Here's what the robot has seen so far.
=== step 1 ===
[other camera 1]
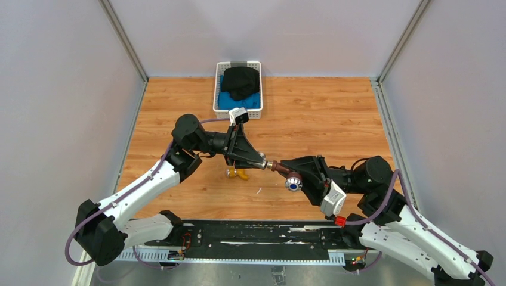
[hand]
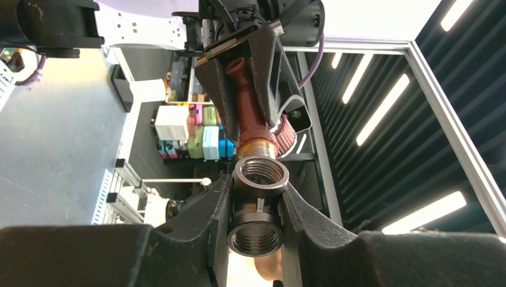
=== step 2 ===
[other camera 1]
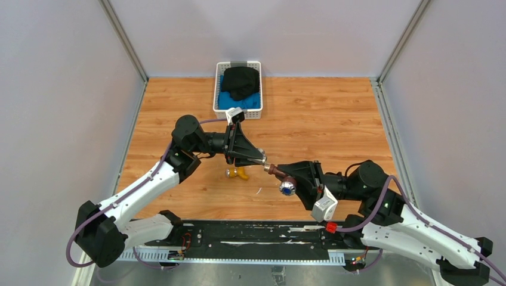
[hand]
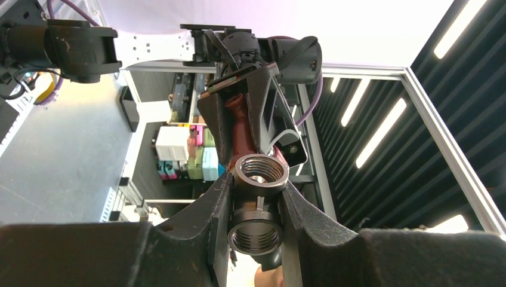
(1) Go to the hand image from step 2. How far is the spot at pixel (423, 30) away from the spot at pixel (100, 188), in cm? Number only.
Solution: 100
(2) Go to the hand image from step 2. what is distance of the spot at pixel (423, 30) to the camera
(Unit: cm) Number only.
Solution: 74
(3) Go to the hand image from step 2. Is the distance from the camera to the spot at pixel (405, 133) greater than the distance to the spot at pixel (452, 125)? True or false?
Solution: True.
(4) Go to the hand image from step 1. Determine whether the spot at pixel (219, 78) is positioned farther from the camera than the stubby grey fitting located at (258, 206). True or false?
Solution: True.
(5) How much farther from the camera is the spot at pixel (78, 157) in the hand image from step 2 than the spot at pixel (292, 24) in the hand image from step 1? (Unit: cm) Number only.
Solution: 28
